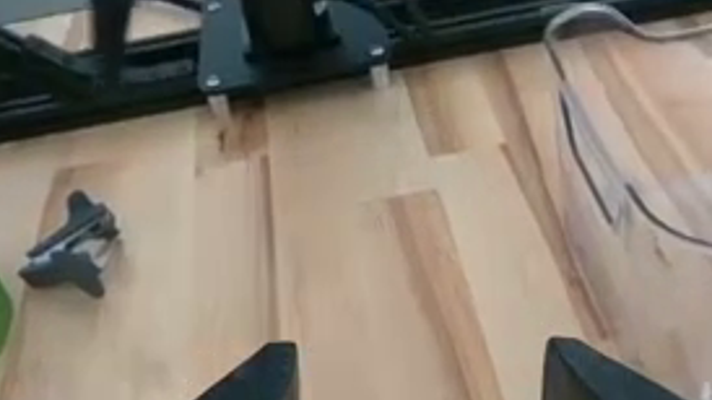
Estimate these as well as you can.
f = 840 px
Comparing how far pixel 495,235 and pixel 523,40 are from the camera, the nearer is pixel 495,235.
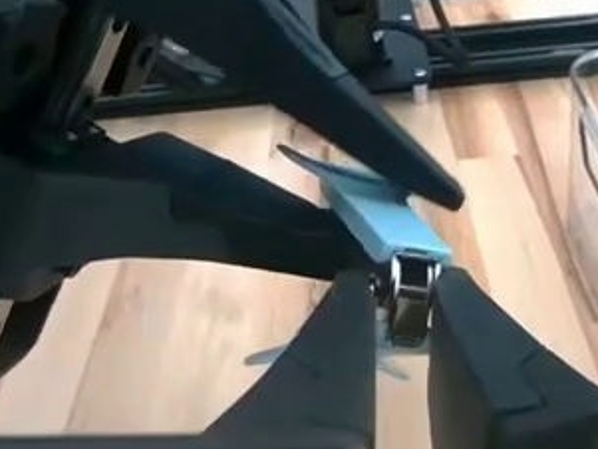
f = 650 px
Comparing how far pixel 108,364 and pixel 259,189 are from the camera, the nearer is pixel 259,189.
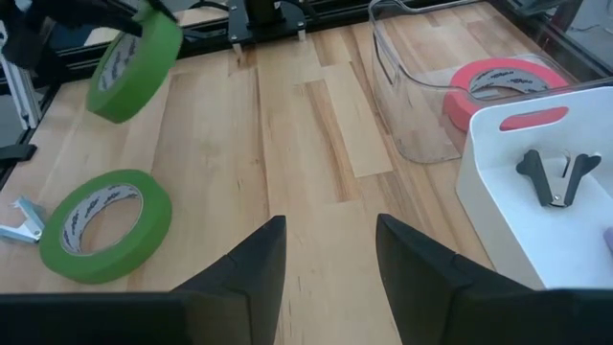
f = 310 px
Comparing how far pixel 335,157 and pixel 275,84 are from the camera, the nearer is pixel 335,157.
